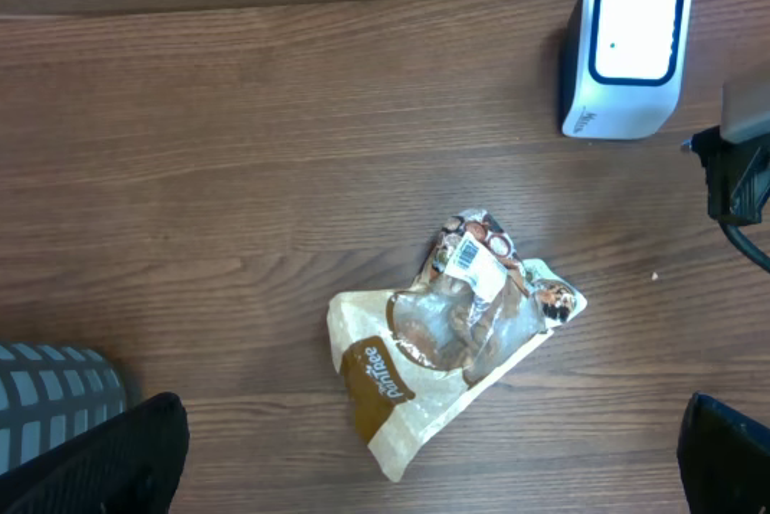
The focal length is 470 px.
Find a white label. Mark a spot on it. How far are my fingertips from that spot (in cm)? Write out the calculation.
Where the fingertips would meet: at (421, 422), depth ≈ 9.5 cm
White label: at (474, 267), depth ≈ 37.7 cm
Forward = object depth − fingertip depth = 37.7 − 9.5 = 28.2 cm
Right of the fingertips ≈ 3.9 cm
Down from the fingertips ≈ -2.6 cm
Total distance = √(forward² + right² + down²) = √(28.2² + 3.9² + (-2.6)²) = 28.6 cm
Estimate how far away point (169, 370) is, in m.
0.414
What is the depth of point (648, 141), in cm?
44.6
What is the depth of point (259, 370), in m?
0.414
